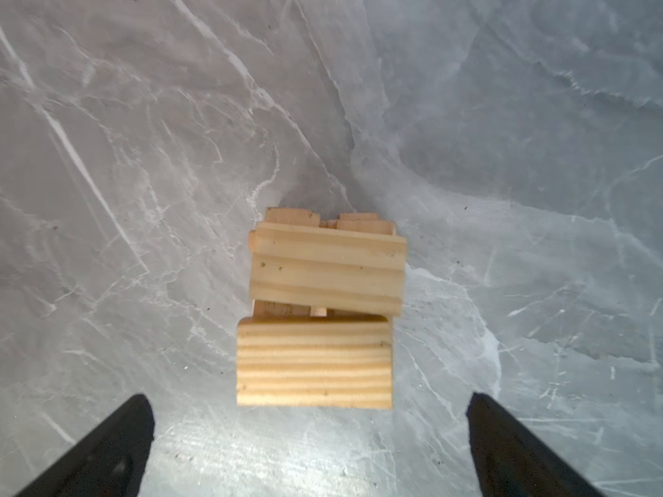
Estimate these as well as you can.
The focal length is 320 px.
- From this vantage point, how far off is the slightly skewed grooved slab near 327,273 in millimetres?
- 128 mm
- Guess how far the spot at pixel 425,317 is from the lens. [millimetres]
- 216 mm
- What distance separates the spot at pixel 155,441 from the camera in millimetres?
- 213 mm
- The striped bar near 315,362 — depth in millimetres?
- 137 mm
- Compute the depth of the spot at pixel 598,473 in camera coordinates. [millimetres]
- 221 mm
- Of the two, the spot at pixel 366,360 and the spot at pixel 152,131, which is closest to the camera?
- the spot at pixel 366,360
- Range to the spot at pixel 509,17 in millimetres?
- 216 mm
